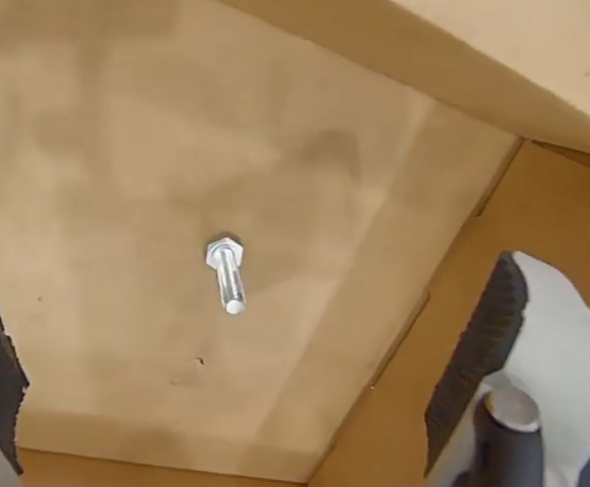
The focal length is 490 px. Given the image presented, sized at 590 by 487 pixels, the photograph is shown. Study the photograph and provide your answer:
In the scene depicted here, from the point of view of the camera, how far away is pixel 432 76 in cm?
14.9

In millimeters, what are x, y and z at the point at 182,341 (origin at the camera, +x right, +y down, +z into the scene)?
(-49, 42, 201)

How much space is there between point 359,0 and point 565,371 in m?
0.083

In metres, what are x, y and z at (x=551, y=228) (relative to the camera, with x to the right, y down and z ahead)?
(0.086, -0.005, 0.173)

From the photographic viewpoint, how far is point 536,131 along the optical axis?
0.169 metres

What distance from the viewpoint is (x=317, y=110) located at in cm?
17.2

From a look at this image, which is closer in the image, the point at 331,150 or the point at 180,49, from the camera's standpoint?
the point at 180,49

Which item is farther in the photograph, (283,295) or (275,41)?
(283,295)

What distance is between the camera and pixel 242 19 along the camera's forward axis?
154mm

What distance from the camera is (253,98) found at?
0.542ft

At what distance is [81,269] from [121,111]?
0.198 feet

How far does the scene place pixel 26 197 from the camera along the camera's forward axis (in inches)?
6.34

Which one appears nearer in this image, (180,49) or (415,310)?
(180,49)

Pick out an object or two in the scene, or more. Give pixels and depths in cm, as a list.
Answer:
- small silver bolt [224,274]: 16.3 cm

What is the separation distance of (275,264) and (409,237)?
5.6 cm

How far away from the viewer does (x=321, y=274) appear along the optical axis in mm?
201

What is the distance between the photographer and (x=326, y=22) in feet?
0.435
